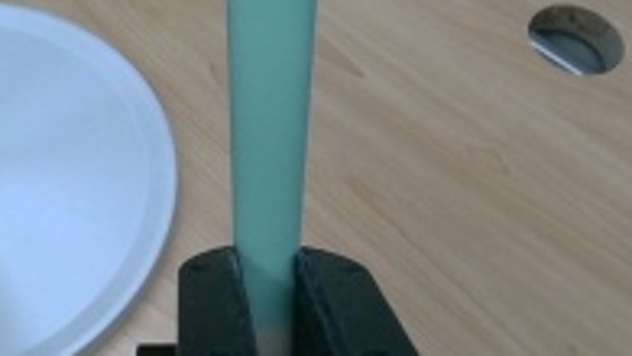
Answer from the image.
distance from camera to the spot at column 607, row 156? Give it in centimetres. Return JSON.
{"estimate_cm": 36.1}
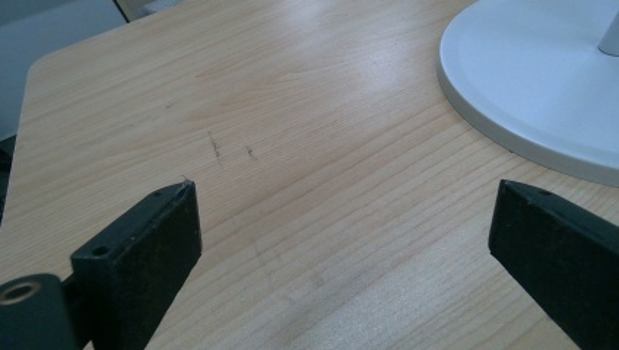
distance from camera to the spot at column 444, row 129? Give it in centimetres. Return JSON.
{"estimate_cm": 19.9}
